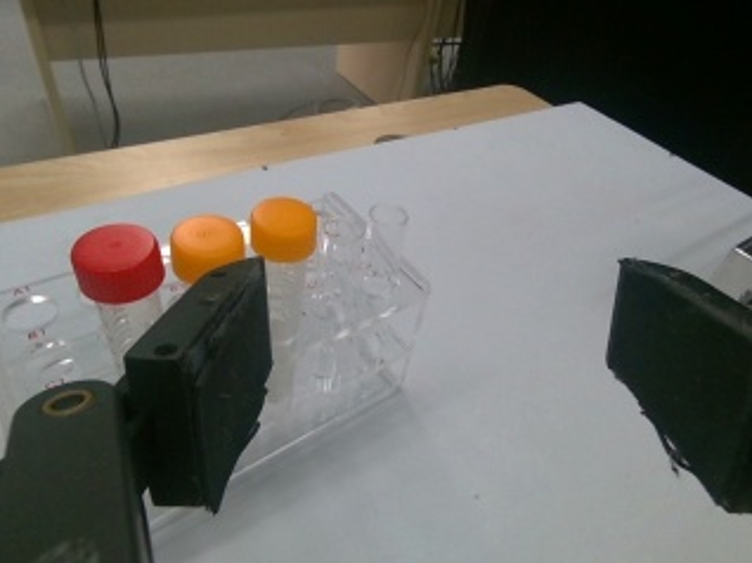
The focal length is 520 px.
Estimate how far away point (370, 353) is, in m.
0.236
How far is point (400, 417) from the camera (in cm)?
25.6
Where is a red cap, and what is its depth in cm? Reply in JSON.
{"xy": [117, 263], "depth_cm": 12.7}
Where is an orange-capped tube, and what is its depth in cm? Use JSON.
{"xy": [209, 240], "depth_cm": 14.7}
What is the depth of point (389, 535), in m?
0.212
